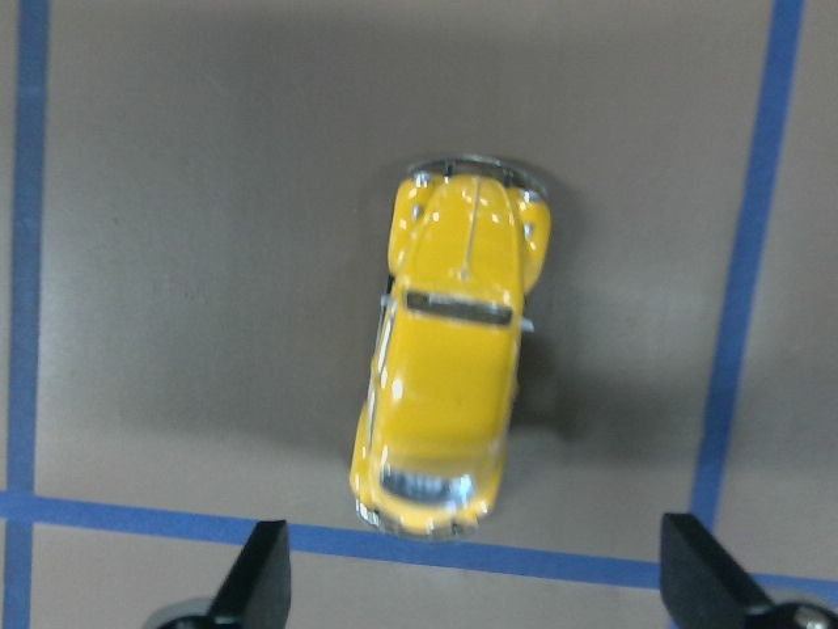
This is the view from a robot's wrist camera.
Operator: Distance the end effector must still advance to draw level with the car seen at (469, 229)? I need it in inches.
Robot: 1.4 inches.
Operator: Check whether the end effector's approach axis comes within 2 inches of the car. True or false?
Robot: False.
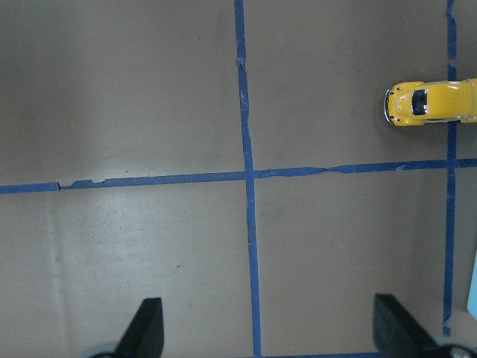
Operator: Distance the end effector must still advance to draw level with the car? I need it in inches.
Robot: 8.6 inches.
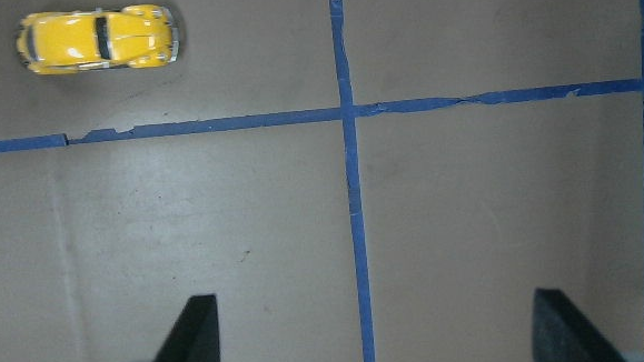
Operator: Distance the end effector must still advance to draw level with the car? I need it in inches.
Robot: 9.3 inches.
